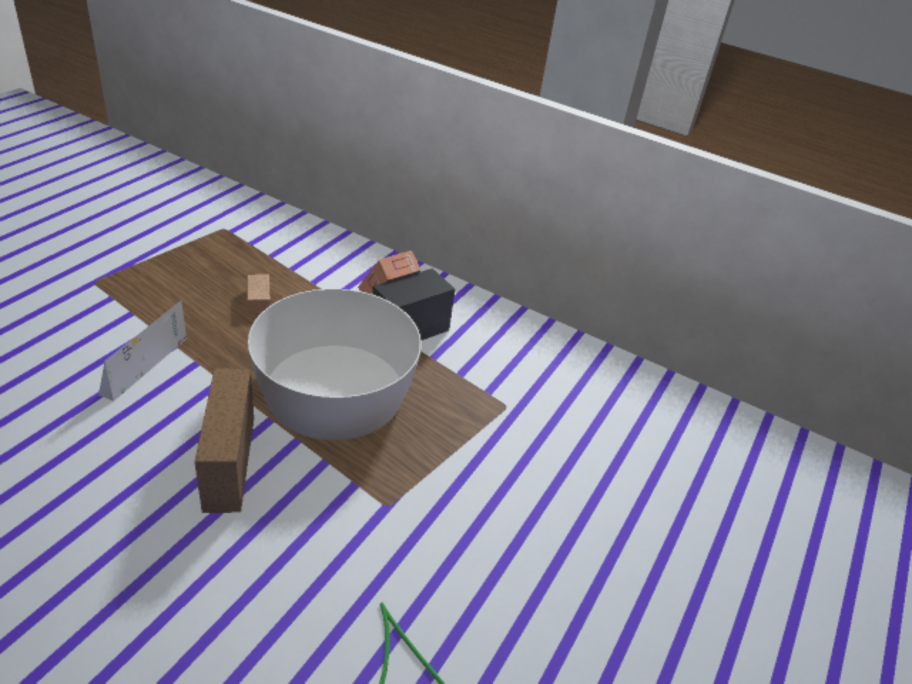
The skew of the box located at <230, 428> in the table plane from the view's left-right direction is 84°.
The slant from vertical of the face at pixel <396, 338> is 12°.
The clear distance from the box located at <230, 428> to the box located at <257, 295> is 20 centimetres.
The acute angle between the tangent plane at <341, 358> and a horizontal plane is 0°.
